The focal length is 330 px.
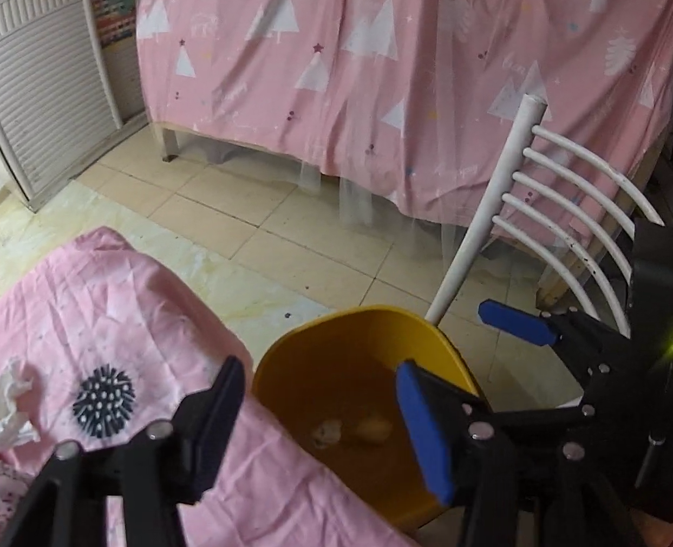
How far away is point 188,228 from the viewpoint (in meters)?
1.270

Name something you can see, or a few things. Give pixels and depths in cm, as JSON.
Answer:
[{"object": "pink-covered table", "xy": [293, 529], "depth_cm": 13.5}]

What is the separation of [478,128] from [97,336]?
3.493 feet

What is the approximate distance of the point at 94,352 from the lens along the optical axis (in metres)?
0.180

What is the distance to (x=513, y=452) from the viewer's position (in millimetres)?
65

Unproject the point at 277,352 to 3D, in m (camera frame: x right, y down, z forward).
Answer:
(-0.058, 0.078, 0.322)

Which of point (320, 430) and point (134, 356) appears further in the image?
point (320, 430)

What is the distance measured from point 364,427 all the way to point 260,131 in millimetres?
1112

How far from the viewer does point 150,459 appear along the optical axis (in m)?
0.060

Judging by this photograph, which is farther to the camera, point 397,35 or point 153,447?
point 397,35

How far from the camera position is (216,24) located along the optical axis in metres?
0.923

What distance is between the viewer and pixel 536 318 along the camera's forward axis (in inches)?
7.37

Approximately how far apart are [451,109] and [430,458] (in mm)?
1033

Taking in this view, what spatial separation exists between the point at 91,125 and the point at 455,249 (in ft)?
6.731

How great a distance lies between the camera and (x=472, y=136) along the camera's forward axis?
916mm

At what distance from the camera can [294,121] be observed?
1097 millimetres

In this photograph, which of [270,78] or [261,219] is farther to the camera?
[261,219]

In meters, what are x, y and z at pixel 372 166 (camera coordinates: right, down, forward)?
(0.120, -0.355, 1.069)
